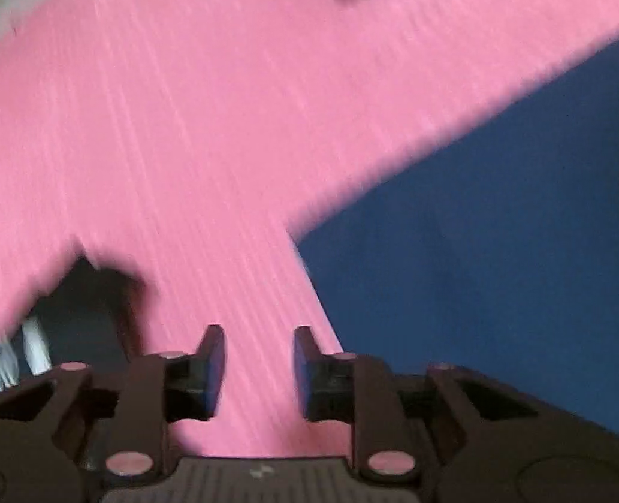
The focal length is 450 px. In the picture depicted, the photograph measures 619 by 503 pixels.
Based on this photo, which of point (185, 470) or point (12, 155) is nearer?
point (185, 470)

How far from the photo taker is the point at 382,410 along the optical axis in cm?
8.1

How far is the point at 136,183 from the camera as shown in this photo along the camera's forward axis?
40.0 cm

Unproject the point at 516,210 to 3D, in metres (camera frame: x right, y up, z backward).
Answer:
(0.143, 0.027, -0.283)

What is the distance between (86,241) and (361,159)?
0.266 m

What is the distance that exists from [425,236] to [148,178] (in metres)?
0.257

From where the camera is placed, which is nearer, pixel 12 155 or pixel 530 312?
pixel 530 312

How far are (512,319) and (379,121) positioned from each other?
7.29 inches

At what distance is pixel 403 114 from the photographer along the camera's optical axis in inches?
13.50

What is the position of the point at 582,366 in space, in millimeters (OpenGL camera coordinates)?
(168, -71, -230)

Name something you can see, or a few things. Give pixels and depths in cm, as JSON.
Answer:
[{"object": "blue garment", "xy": [539, 265], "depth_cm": 26.3}, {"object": "pink cover", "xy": [180, 116], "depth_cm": 41.8}]

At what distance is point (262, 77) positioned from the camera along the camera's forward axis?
1.334ft

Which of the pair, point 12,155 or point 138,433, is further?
point 12,155

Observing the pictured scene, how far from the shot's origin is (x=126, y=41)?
0.516 metres

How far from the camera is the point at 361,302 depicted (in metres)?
0.293

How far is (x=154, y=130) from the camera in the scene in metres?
0.421

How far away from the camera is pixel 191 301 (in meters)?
0.332

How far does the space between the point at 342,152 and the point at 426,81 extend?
0.323 feet
